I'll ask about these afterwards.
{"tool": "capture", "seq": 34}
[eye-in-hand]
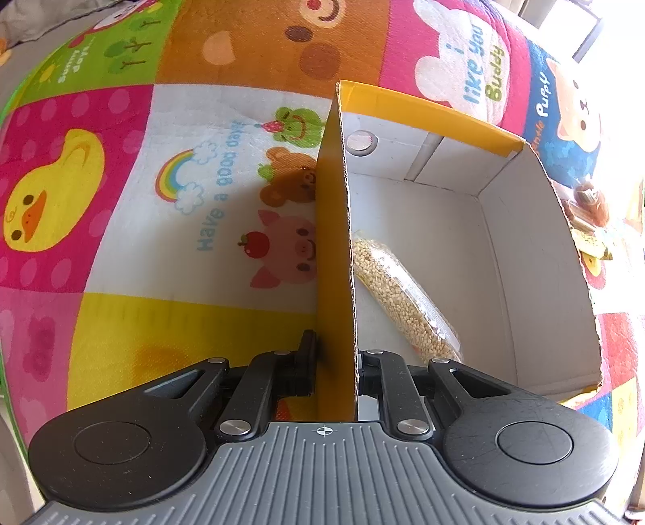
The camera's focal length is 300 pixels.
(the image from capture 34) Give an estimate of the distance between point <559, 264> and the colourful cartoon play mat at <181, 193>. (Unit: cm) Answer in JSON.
{"estimate_cm": 26.3}
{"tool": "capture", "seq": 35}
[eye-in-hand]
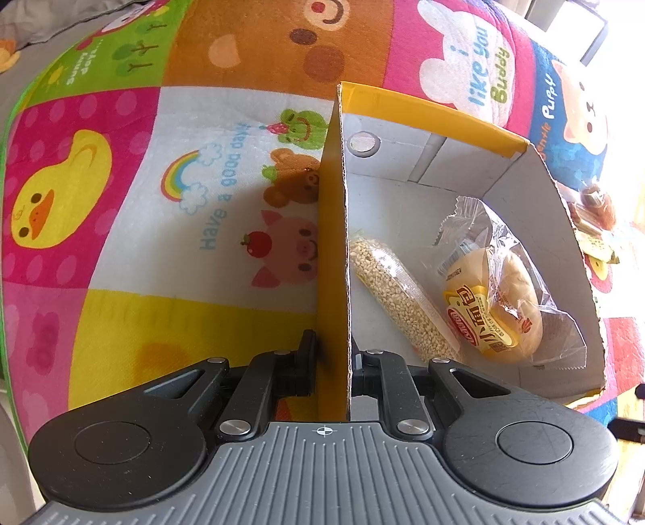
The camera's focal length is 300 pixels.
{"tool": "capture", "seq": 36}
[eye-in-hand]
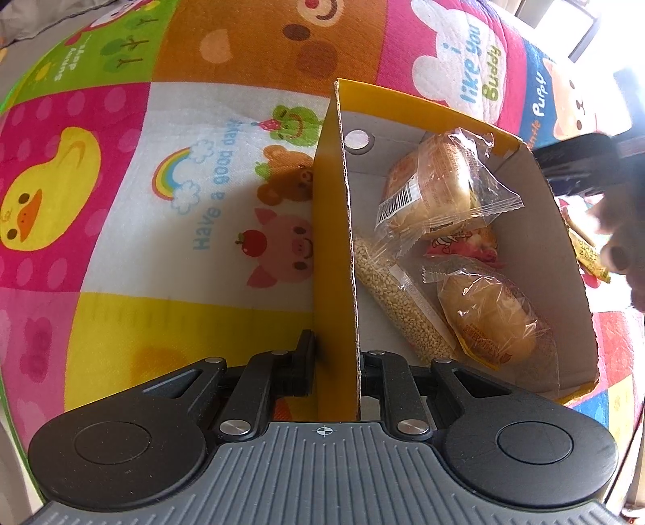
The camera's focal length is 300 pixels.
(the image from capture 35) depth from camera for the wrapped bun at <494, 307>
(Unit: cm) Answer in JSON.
{"estimate_cm": 13.0}
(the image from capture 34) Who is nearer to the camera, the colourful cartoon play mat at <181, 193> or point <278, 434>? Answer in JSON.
{"estimate": "point <278, 434>"}
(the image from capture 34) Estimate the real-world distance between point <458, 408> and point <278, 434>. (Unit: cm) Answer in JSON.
{"estimate_cm": 4.2}
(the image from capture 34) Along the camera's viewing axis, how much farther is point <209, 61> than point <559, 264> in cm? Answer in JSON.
{"estimate_cm": 5.2}
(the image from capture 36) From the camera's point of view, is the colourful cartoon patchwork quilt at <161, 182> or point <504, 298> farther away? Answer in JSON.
{"estimate": "colourful cartoon patchwork quilt at <161, 182>"}
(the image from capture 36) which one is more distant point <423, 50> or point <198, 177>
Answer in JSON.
{"estimate": "point <423, 50>"}
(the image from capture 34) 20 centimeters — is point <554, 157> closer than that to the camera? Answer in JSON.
{"estimate": false}
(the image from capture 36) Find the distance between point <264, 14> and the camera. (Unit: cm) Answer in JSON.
{"estimate_cm": 19.6}
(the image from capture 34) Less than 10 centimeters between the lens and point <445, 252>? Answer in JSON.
{"estimate": false}
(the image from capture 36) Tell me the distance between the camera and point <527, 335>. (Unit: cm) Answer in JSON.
{"estimate_cm": 13.1}
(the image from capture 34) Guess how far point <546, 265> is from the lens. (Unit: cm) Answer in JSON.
{"estimate_cm": 16.3}
